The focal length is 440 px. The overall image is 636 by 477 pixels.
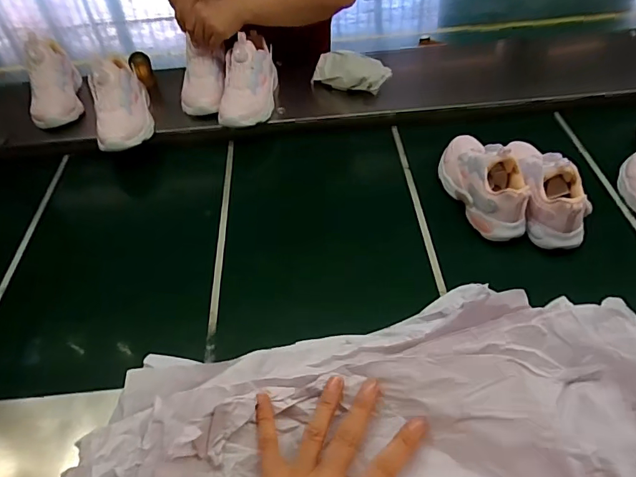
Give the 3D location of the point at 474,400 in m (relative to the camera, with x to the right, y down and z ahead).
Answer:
(0.106, 0.109, 0.298)

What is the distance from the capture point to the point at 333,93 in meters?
0.907

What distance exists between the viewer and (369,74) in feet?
2.706

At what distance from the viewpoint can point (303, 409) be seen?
33.5 centimetres

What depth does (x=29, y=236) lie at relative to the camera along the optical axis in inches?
28.51

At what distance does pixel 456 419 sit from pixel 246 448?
0.148 m

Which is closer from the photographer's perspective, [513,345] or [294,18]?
[513,345]

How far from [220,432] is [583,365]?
0.827ft

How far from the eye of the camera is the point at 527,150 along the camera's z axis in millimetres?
702

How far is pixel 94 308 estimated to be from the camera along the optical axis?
33.55 inches

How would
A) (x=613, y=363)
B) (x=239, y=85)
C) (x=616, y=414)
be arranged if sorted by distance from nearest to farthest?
1. (x=616, y=414)
2. (x=613, y=363)
3. (x=239, y=85)

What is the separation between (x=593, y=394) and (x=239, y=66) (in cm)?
74.3

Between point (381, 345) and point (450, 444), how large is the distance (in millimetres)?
90

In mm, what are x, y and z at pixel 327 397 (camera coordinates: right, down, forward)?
(7, 119, 333)

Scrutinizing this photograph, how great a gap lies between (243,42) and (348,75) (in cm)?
20.1

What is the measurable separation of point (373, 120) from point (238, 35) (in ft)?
0.949

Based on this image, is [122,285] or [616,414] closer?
[616,414]

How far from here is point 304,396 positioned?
34.1 centimetres

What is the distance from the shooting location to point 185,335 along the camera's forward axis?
868mm

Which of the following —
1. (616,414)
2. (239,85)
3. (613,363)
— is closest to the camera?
(616,414)

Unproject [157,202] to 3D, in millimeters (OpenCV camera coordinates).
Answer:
(-312, -70, 870)

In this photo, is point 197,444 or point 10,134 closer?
point 197,444

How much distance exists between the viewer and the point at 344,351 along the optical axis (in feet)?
1.223
